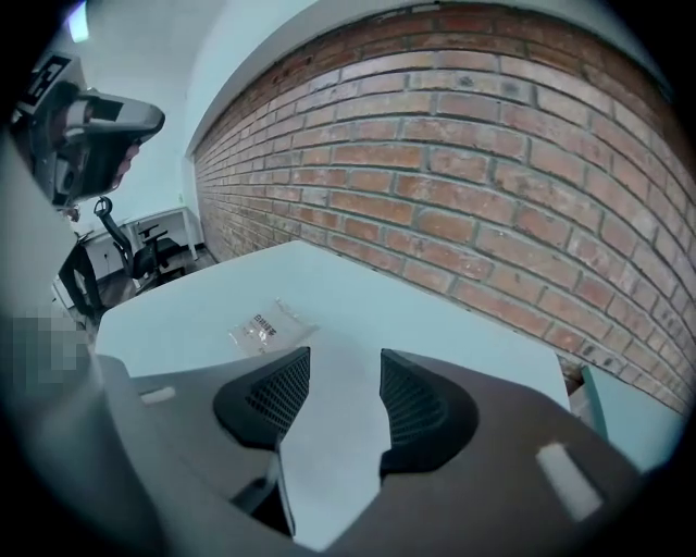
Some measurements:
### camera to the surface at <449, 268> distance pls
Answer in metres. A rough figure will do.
In camera coordinates, the surface at <449, 268> has a depth of 0.30 metres.

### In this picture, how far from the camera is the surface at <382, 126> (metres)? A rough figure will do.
Along the camera's viewing axis, the surface at <382, 126> is 0.27 metres out.

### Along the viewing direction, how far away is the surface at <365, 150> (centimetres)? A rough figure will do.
The camera sees the surface at <365, 150> at a depth of 31 centimetres.

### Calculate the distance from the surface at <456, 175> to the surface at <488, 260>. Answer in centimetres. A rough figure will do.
The surface at <456, 175> and the surface at <488, 260> are 17 centimetres apart.

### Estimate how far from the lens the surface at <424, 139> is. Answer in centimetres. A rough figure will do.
The surface at <424, 139> appears at a camera distance of 24 centimetres.

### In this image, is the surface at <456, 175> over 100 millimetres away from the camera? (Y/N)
Y

